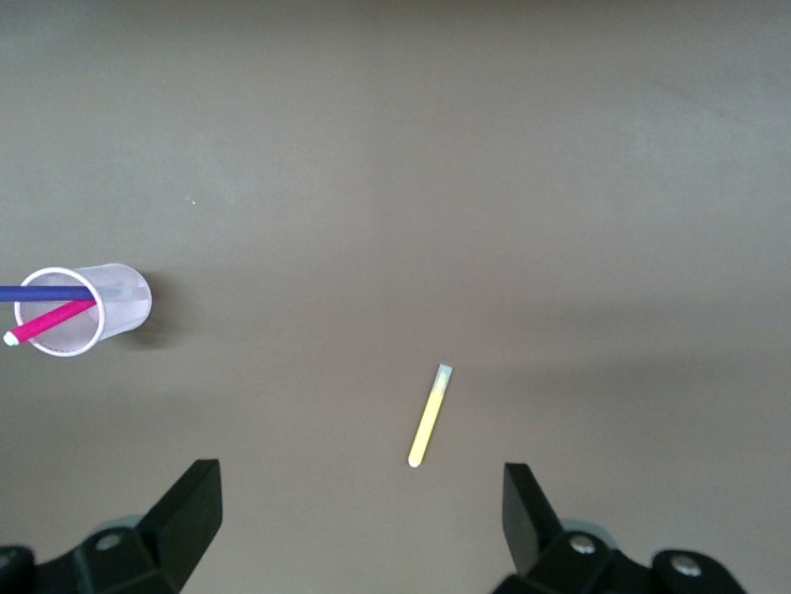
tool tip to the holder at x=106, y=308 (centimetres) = 43
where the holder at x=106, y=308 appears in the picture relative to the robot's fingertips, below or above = above
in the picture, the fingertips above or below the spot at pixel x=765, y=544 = above
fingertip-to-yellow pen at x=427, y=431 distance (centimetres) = 44
